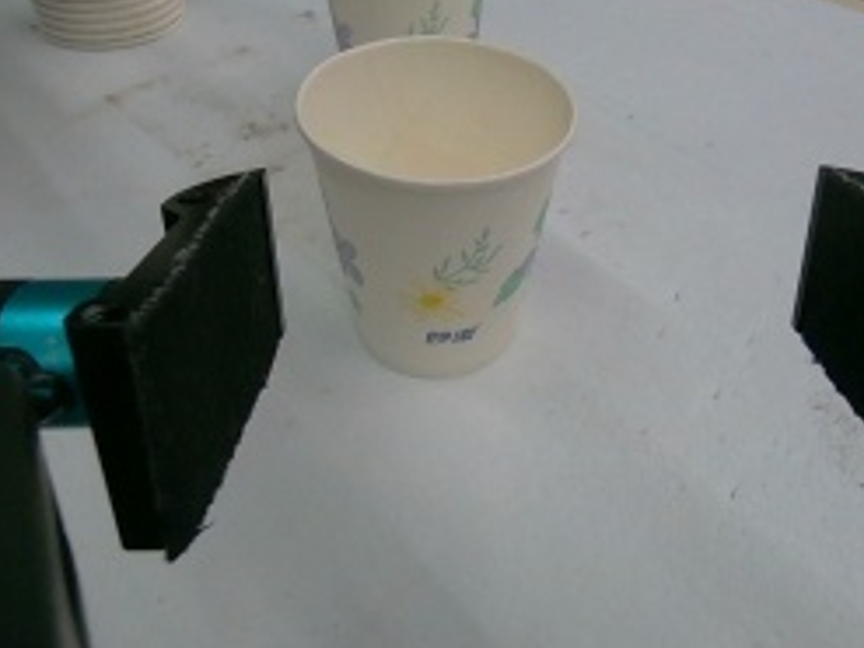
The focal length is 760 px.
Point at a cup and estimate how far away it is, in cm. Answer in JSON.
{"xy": [435, 113], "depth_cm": 22.9}
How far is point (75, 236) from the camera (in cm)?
27.2
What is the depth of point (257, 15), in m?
0.408
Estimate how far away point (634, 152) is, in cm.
32.3
